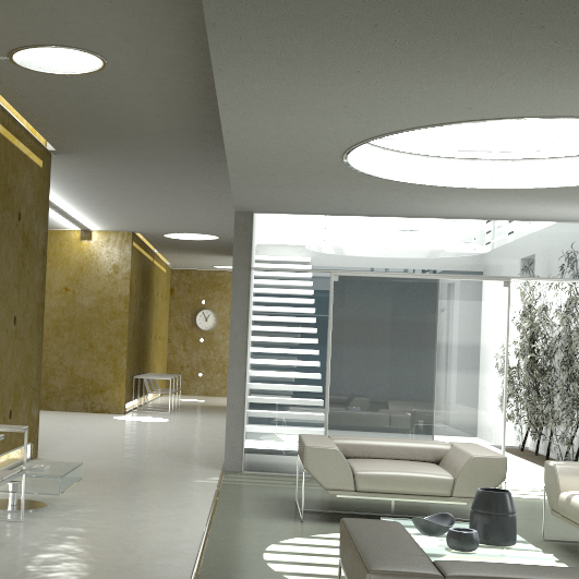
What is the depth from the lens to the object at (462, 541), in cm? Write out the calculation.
Opposite edges: (446, 540), (479, 540)
Real size across the view: about 18.7 cm
Size in the image = 479 - 446 = 33 px
Focal length: about 970 px
Depth = focal length * real size / size in the image = 970 * 18.7 / 33 = 549.7 cm
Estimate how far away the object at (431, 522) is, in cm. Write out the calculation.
Opposite edges: (414, 526), (454, 519)
Real size across the view: about 24.4 cm
Size in the image = sqrt((454 - 414)^2 + (526 - 519)^2) = 41 px
Depth = focal length * real size / size in the image = 970 * 24.4 / 41 = 577.3 cm
